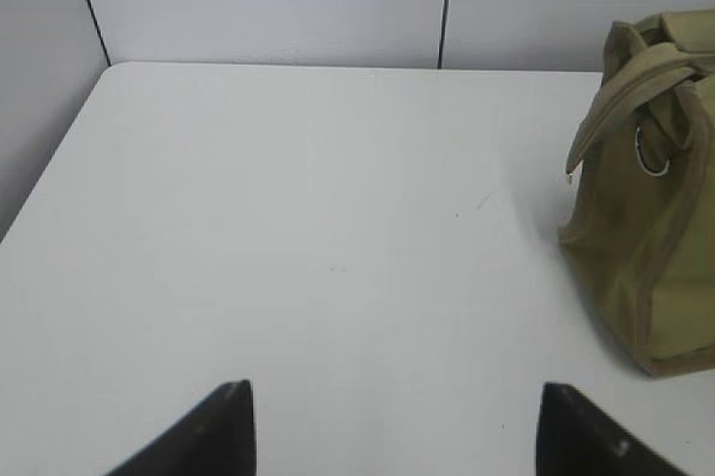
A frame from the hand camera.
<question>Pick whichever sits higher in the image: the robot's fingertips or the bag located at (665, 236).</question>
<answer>The bag located at (665, 236) is higher in the image.</answer>
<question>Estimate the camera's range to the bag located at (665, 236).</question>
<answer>I'd say 35.7cm.</answer>
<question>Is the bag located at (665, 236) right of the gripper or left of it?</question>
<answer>Going by the photo, right.</answer>
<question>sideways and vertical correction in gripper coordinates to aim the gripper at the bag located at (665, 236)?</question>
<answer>Shift 16.5cm right and 3.8cm down.</answer>
